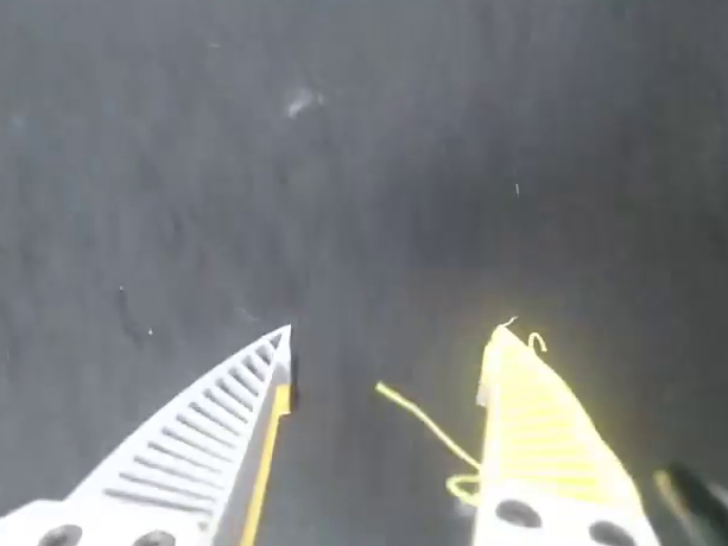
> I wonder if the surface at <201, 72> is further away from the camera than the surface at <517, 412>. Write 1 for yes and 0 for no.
1
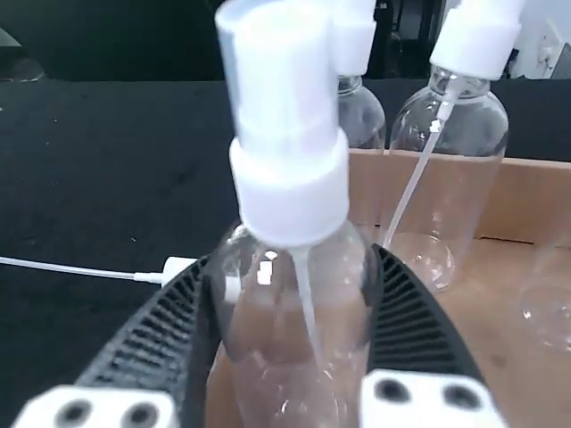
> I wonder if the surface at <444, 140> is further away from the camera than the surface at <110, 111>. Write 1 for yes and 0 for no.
0
